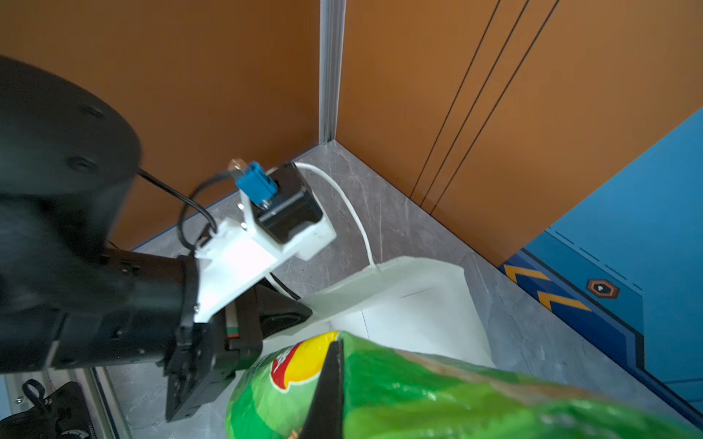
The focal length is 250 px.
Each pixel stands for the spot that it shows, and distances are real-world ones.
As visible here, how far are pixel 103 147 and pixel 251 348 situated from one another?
0.374 feet

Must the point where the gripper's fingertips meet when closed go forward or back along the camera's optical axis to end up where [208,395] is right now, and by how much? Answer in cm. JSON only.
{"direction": "forward", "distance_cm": 4.7}

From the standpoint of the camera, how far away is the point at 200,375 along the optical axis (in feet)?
0.43

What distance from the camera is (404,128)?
0.62 m

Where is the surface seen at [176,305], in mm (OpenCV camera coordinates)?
(-95, 50, 141)

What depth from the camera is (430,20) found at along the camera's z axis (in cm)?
45.7

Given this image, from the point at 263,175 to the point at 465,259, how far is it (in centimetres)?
60.1

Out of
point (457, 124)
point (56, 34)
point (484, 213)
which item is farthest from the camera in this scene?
point (484, 213)

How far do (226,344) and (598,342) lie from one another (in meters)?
0.75

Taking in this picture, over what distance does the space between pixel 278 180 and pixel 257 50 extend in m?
0.51

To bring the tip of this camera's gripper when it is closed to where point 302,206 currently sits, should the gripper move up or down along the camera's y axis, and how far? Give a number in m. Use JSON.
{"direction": "up", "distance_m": 0.054}

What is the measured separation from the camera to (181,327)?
5.45 inches

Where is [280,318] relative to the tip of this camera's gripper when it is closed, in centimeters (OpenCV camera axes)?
(-4.7, 2.6, 9.8)

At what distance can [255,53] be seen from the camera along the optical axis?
52.3 cm

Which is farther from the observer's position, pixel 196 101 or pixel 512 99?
pixel 196 101

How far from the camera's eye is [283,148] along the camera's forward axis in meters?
0.74

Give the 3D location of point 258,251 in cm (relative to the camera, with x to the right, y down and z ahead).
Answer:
(-4.7, 2.0, 13.9)

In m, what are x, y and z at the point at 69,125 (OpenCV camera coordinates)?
(-0.096, -0.029, 0.086)

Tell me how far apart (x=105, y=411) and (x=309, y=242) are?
1.698 feet

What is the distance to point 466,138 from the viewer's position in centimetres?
51.7

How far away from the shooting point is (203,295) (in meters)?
0.14

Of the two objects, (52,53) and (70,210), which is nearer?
(70,210)

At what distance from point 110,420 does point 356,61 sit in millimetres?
808

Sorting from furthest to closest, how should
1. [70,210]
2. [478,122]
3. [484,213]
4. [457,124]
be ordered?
[484,213]
[457,124]
[478,122]
[70,210]

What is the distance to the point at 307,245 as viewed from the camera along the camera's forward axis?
14.8 cm

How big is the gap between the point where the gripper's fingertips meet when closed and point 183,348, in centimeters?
10.0

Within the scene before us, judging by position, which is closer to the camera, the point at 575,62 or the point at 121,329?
the point at 121,329
